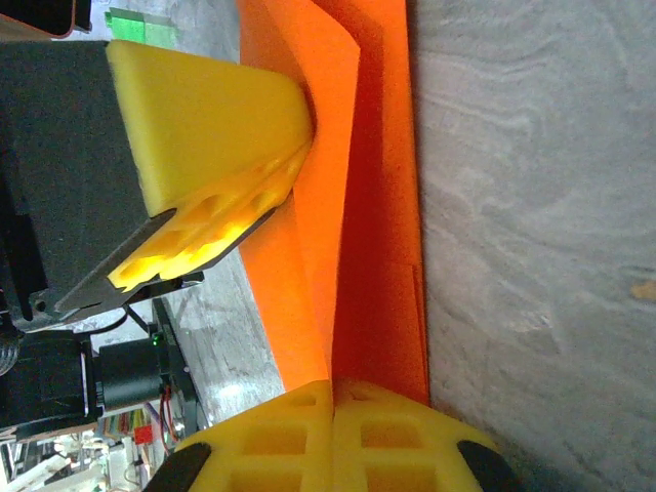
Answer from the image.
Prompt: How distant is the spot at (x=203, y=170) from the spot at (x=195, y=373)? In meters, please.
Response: 0.278 metres.

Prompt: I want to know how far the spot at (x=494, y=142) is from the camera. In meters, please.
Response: 0.063 metres.

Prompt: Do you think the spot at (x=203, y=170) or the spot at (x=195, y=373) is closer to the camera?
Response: The spot at (x=203, y=170).

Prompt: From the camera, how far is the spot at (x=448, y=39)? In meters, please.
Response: 0.068 metres.

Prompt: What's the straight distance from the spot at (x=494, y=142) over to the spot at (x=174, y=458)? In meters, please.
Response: 0.069 metres.

